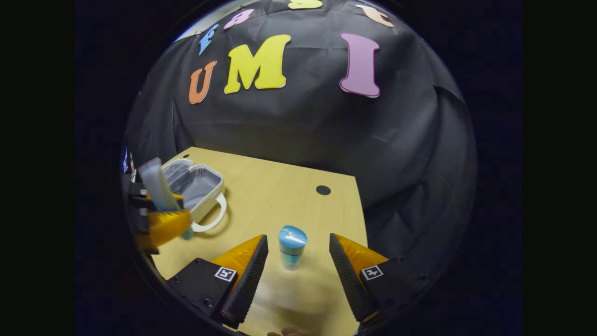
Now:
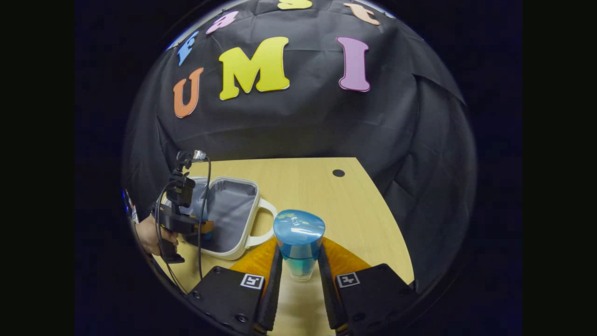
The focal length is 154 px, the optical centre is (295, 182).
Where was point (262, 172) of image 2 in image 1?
[244, 170]
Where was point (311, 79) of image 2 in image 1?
[309, 78]
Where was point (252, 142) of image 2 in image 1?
[247, 139]
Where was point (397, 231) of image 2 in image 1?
hidden
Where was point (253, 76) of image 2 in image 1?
[254, 73]
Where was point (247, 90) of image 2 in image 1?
[246, 86]
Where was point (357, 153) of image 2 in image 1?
[357, 172]
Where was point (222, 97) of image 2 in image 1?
[226, 90]
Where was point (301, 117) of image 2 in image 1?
[296, 120]
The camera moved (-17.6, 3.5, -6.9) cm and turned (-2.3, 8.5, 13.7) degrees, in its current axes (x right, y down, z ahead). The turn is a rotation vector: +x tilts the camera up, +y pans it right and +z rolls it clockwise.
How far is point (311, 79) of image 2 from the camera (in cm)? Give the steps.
Match in image 1: (309, 78)
Lens distortion: too large to triangulate
Estimated depth ~ 50.6 cm
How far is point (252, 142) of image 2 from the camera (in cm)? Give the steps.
Match in image 1: (247, 139)
Lens distortion: too large to triangulate
Estimated depth ~ 71.0 cm
